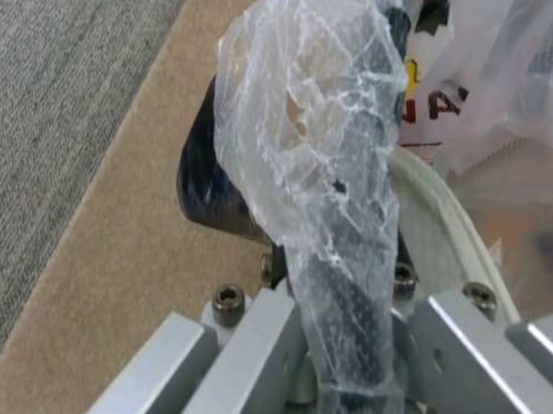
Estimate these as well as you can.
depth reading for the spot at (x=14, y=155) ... 43 centimeters
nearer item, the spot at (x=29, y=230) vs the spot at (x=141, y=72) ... the spot at (x=29, y=230)
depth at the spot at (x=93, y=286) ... 40 centimeters
